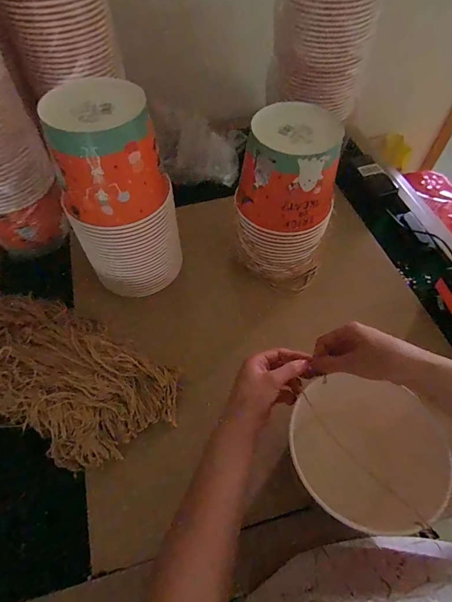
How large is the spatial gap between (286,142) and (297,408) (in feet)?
1.132

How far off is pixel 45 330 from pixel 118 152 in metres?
0.278

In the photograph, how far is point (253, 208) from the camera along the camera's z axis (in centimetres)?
55.5

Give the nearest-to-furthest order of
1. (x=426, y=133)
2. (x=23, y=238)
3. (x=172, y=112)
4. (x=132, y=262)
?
(x=132, y=262), (x=23, y=238), (x=172, y=112), (x=426, y=133)

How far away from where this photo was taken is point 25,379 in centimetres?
47.0

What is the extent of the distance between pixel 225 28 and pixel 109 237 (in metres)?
0.615

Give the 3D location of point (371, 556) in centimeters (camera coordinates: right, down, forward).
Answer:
(15.4, 27.0, 37.9)

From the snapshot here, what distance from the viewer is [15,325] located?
52.2 cm

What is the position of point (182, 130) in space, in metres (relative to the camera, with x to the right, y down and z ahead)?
(-0.091, -0.360, 0.727)

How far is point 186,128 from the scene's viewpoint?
2.382ft

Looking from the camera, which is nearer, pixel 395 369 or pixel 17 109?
pixel 395 369

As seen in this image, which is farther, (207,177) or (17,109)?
(207,177)

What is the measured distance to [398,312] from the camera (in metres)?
0.638

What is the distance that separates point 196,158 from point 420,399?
61.4 centimetres

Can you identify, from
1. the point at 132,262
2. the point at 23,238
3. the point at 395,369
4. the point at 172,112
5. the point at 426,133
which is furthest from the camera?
the point at 426,133

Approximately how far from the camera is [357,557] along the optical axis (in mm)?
385

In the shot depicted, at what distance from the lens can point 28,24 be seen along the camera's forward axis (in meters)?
0.500

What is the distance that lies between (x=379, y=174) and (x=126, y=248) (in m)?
0.554

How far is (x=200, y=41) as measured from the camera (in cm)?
78.9

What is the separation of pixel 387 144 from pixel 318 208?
886mm

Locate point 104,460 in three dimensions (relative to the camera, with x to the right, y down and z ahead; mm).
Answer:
(-164, 214, 473)

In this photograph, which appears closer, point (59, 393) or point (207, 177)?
point (59, 393)

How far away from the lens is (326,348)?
42.7cm
